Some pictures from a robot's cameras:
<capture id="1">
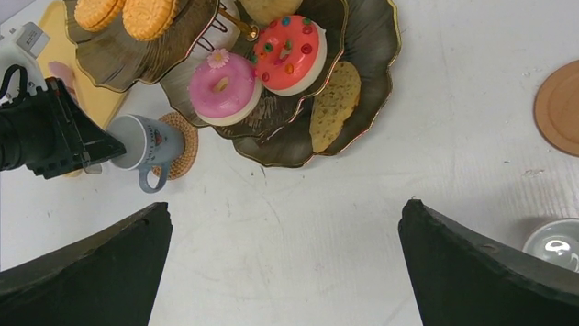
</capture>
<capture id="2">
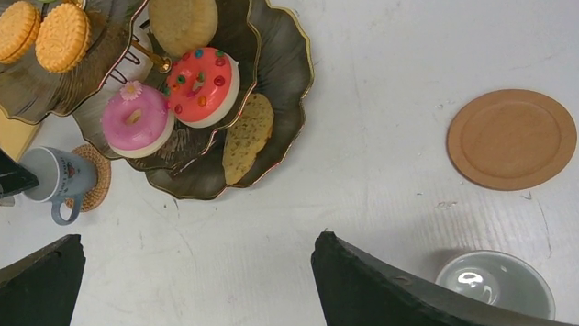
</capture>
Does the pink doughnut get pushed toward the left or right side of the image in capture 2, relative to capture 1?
left
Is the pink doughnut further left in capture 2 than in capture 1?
yes
